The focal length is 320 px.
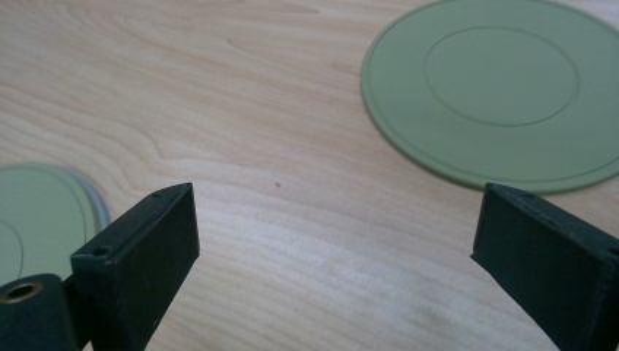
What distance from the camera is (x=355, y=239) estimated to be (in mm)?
157

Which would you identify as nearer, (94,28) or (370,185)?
(370,185)

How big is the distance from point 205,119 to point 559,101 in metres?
0.211

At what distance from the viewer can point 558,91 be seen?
176 mm

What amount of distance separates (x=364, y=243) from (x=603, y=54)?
18.2 centimetres

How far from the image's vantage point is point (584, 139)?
16.0 centimetres

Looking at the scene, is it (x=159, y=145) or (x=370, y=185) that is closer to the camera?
(x=370, y=185)

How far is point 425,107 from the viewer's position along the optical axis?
18.4 centimetres

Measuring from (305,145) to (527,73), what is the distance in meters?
0.138

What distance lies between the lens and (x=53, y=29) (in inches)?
11.70

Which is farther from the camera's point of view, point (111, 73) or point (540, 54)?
point (111, 73)

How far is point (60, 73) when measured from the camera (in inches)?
10.29

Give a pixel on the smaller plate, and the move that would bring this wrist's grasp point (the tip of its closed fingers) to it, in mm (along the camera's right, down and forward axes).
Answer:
(44, 218), offset (-155, 15, 61)

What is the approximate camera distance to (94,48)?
272 millimetres

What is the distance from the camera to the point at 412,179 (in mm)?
168

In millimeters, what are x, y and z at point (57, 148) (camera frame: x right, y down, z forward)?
(-174, -19, 219)

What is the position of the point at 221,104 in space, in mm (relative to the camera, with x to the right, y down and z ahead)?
(-59, -49, 216)
